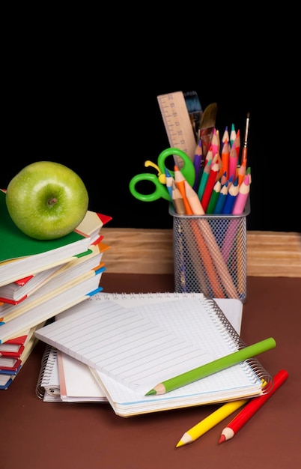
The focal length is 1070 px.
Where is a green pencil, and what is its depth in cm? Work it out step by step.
Pixel: (213, 367)
Endpoints: (145, 394), (274, 342)
Span in the image = sqrt((274 - 145)^2 + (394 - 342)^2) = 139 px
Physical span ≈ 12.9 cm
Depth = focal length * physical span / span in the image = 1070 * 12.9 / 139 = 99.3 cm
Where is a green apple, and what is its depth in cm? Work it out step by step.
Pixel: (46, 200)
Endpoints: (6, 195), (87, 204)
Span in the image = sqrt((87 - 6)^2 + (204 - 195)^2) = 81 px
Physical span ≈ 7.9 cm
Depth = focal length * physical span / span in the image = 1070 * 7.9 / 81 = 104.4 cm
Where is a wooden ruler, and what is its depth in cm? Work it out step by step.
Pixel: (177, 124)
Endpoints: (169, 93), (192, 162)
Span in the image = sqrt((192 - 169)^2 + (162 - 93)^2) = 73 px
Physical span ≈ 7.9 cm
Depth = focal length * physical span / span in the image = 1070 * 7.9 / 73 = 115.8 cm
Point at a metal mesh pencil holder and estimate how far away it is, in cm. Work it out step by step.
Pixel: (210, 254)
Endpoints: (201, 216), (222, 297)
Span in the image = sqrt((222 - 201)^2 + (297 - 216)^2) = 84 px
Physical span ≈ 9.1 cm
Depth = focal length * physical span / span in the image = 1070 * 9.1 / 84 = 115.9 cm
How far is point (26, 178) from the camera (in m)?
1.033
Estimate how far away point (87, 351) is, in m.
1.028
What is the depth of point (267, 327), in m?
1.135
